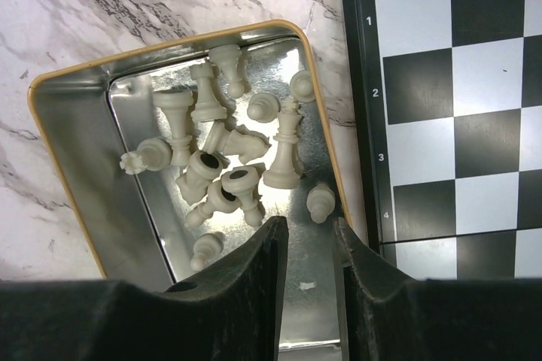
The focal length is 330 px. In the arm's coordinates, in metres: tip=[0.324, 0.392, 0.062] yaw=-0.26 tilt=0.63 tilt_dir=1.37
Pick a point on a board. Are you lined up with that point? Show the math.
Board: at (494, 80)
Going straight down, the gripper lands at: (313, 201)
Error right in the image ≈ 0.086 m
Error up in the image ≈ 0.062 m
Image right, in the arm's axes = (cos(yaw), sin(yaw)) = (cos(-0.26), sin(-0.26)) = (0.966, -0.257)
Image up, in the arm's axes = (-sin(yaw), cos(yaw)) = (0.257, 0.966)
Move = error right × image right + error up × image up = 0.086 × (0.966, -0.257) + 0.062 × (0.257, 0.966) = (0.099, 0.038) m
Target = tip + move = (0.324, 0.392) + (0.099, 0.038) = (0.423, 0.430) m
Length of the move = √(0.099² + 0.038²) = 0.106 m
Lined up (within 0.02 m)? 0.106 ≥ 0.02, so no
